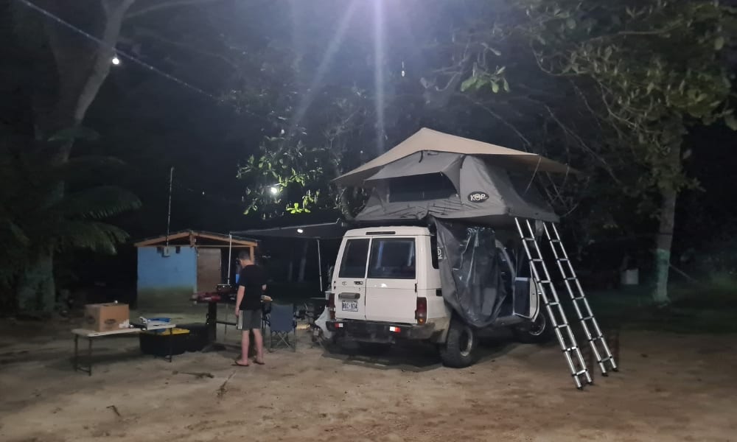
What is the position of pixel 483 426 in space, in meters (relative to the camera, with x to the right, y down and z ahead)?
(1.06, 1.90, 5.45)

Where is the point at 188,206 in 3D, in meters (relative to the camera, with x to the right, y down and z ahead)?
(-6.68, -0.53, 21.91)

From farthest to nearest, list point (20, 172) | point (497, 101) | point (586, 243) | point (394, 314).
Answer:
1. point (586, 243)
2. point (20, 172)
3. point (497, 101)
4. point (394, 314)

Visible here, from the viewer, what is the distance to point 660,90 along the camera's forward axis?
8.09m

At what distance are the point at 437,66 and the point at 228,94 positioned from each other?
4.44 meters

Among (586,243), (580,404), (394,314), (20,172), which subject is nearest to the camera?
(580,404)

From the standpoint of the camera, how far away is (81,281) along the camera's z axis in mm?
18453

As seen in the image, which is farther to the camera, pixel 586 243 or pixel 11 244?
pixel 586 243

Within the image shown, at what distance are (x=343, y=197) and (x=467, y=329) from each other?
4.38 metres

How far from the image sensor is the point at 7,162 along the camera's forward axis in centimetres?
1301

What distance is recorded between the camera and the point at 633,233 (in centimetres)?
2178

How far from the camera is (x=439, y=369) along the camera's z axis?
313 inches

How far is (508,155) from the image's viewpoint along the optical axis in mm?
7953

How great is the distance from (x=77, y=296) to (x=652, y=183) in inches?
568

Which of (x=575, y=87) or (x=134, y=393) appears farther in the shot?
(x=575, y=87)

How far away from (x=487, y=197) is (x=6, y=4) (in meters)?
12.9

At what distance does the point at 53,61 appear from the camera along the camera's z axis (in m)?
15.8

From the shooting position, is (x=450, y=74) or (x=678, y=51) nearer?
(x=678, y=51)

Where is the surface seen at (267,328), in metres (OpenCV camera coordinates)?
(-1.93, 2.08, 11.36)

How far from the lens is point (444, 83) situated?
1088 cm

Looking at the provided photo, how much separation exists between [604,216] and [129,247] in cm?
1489

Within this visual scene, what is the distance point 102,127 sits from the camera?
18.7 metres

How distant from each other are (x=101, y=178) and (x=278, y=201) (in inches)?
284
